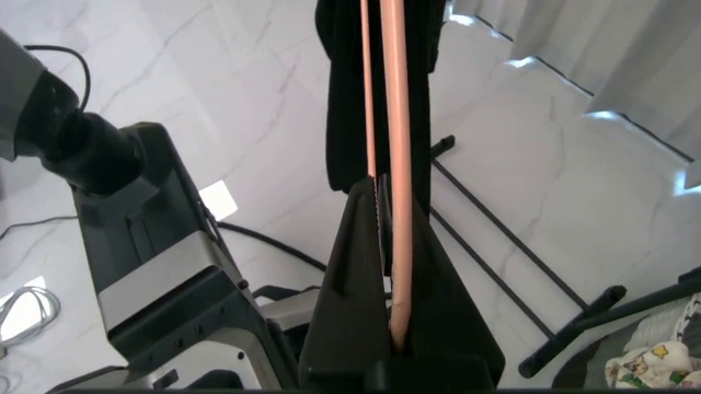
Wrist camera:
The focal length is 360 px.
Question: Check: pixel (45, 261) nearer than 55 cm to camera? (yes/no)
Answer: no

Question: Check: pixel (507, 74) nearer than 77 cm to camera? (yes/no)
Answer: no

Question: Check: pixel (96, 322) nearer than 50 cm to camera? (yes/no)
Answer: no

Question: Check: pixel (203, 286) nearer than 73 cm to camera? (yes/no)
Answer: yes

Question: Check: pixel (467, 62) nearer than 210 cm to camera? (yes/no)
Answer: yes

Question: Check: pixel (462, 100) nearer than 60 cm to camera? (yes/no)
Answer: no

